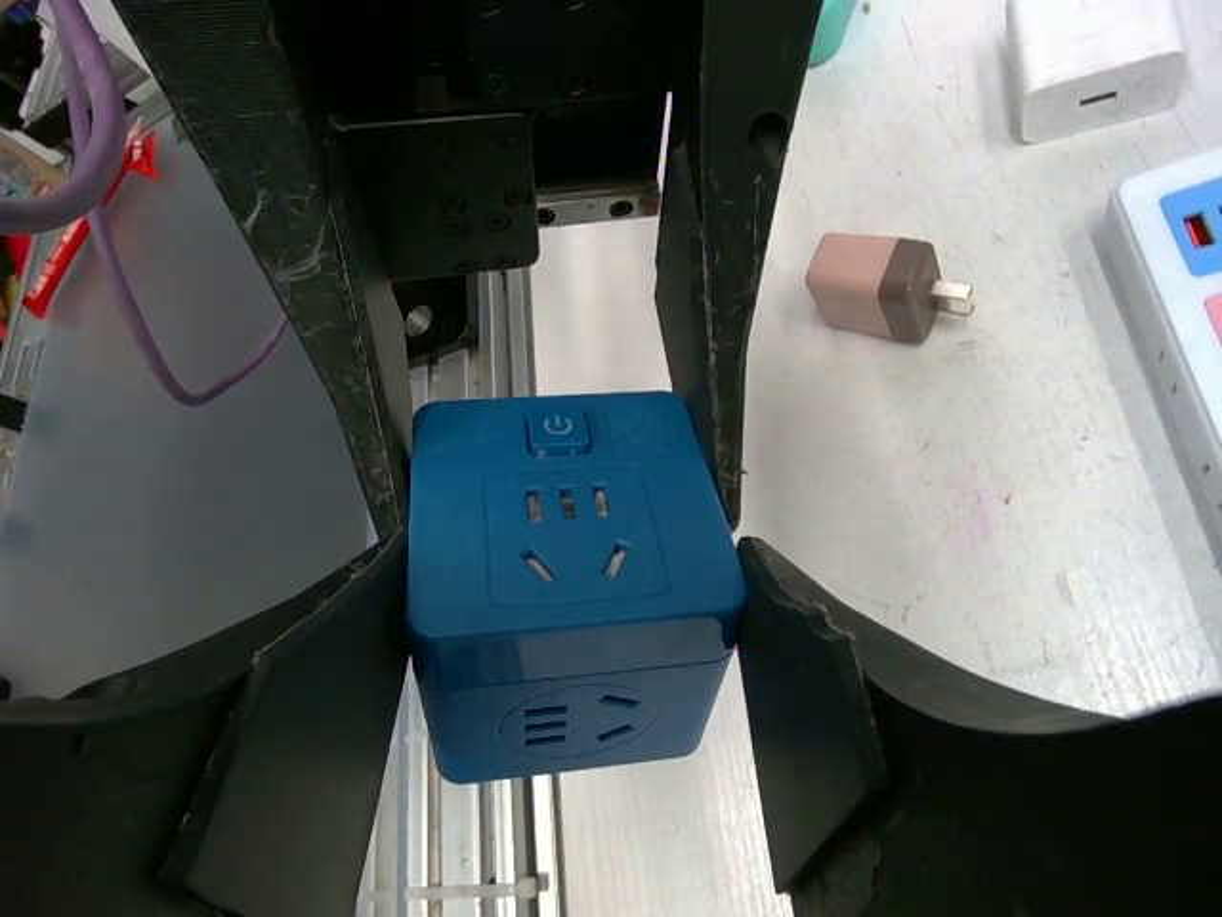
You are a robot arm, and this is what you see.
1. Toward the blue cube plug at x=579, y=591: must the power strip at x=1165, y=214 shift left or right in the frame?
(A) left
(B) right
A
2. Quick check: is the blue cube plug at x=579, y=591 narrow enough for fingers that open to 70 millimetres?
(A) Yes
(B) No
A
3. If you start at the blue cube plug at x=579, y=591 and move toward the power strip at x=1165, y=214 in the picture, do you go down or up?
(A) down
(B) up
B
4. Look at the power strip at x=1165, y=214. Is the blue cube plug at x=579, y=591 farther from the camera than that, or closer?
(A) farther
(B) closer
B
